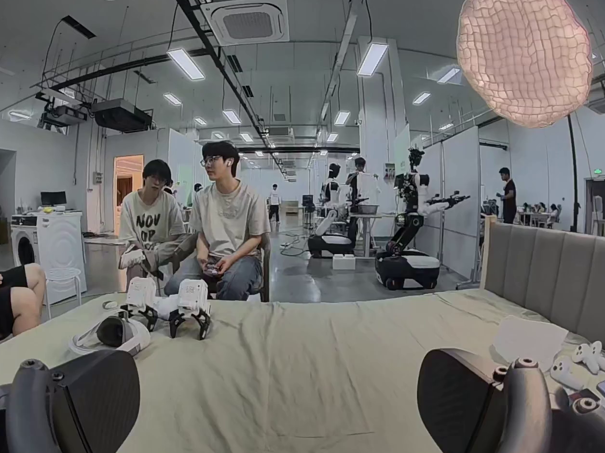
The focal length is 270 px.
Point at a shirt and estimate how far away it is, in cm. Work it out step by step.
Location: (227, 219)
Edges: (201, 232), (260, 195)
Span in pixels = √((260 - 201)² + (232 - 195)²) = 70 px
Physical span ≈ 43.1 cm
Depth = focal length × physical span / span in pixels = 270 × 43.1 / 70 = 166.2 cm
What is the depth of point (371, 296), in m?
2.571
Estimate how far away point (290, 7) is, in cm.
460.9
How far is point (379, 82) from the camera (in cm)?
587.5
